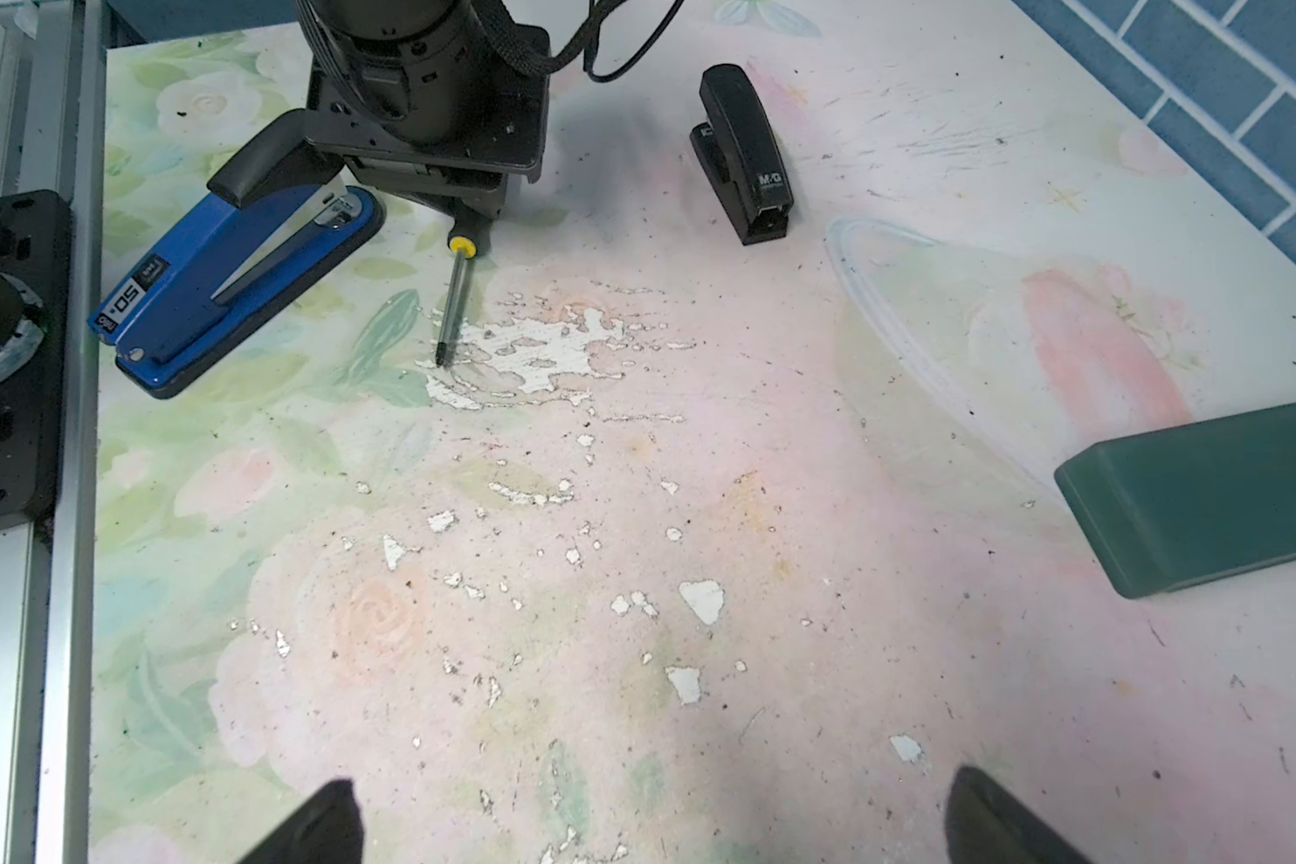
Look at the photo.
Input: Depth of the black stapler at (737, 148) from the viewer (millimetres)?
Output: 352 mm.
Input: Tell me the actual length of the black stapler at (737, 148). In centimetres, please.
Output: 10.7 cm.
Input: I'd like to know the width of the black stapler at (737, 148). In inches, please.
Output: 2.0 in.
